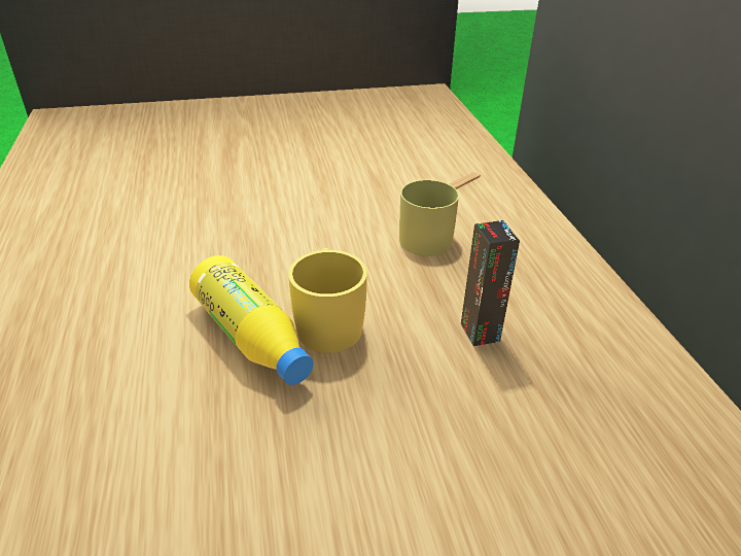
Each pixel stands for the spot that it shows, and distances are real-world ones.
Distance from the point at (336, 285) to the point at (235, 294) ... 10.3 centimeters
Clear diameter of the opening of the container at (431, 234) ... 6.4 centimeters
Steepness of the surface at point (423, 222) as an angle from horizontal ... 89°
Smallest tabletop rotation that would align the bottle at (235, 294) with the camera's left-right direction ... 52°
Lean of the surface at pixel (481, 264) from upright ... 1°
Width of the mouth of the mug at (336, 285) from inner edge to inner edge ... 6.5 centimeters
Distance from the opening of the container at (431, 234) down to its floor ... 6.2 centimeters
